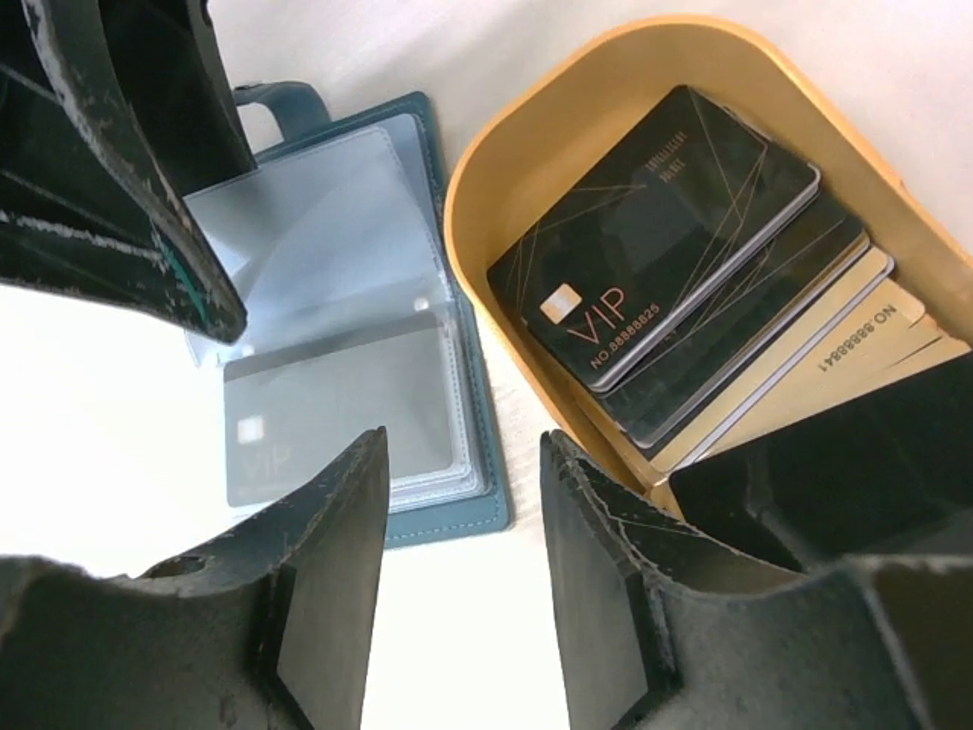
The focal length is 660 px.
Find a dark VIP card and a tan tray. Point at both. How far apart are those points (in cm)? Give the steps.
Dark VIP card: pixel (694, 189), depth ≈ 19.2 cm
Tan tray: pixel (555, 130), depth ≈ 19.9 cm
Difference across the image ≈ 4.4 cm
Depth difference = 19.9 − 19.2 = 0.7 cm
Straight-line distance = √(difference across the image² + depth difference²) = √(4.4² + 0.7²) = 4.5 cm
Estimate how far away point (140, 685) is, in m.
0.043
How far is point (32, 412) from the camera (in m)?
0.285
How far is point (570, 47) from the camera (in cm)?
23.0
